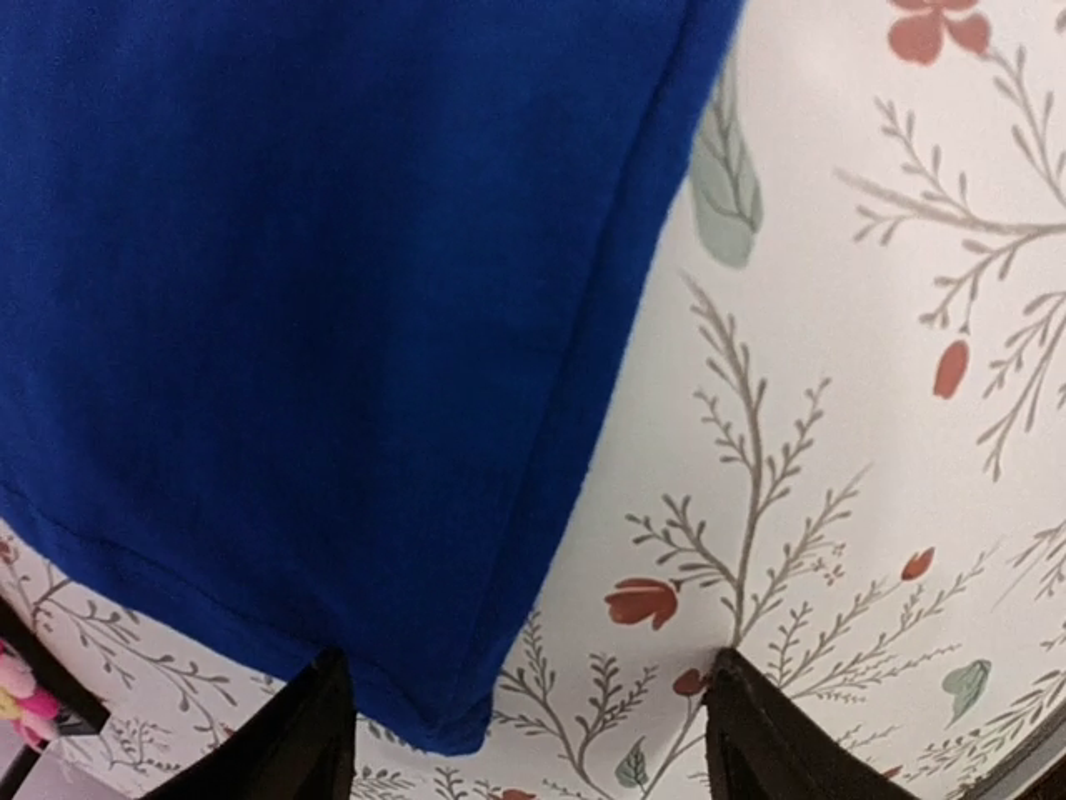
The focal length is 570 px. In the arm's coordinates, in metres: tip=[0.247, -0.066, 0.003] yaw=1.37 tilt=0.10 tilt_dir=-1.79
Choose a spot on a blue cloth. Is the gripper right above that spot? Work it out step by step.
Blue cloth: at (327, 245)
Where the gripper would land: (533, 666)
Offset right in the image: about -0.027 m
Offset up in the image: about 0.074 m
Image right, in the arm's axes = (cos(yaw), sin(yaw)) = (cos(1.37), sin(1.37)) = (0.199, 0.980)
Image up, in the arm's axes = (-sin(yaw), cos(yaw)) = (-0.980, 0.199)
Move = offset right * image right + offset up * image up = -0.027 * (0.199, 0.980) + 0.074 * (-0.980, 0.199) = (-0.078, -0.012) m
New position = tip + move = (0.247, -0.066) + (-0.078, -0.012) = (0.169, -0.078) m
Length of the move = sqrt((-0.078)^2 + (-0.012)^2) = 0.079 m
Lined up (within 0.02 m)? 0.079 >= 0.02, so no
